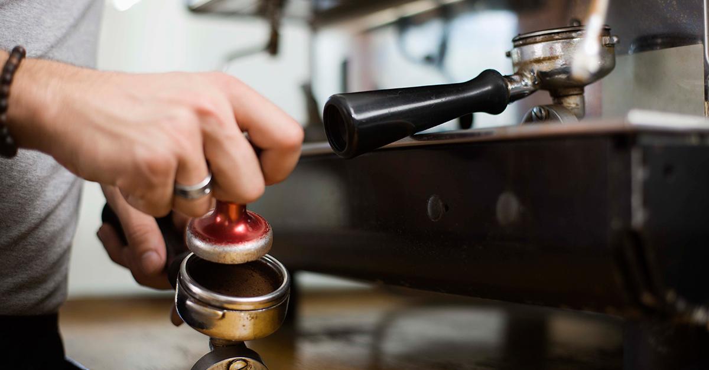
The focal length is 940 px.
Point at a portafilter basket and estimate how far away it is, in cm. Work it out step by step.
Pixel: (233, 298)
Endpoints: (175, 295), (287, 299)
Span in pixels = sqrt((287 - 175)^2 + (299 - 295)^2) = 112 px
True span ≈ 7.0 cm
Depth = focal length * true span / span in pixels = 940 * 7.0 / 112 = 58.8 cm
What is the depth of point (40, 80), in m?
0.56
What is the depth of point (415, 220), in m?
0.65
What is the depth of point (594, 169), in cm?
52.1
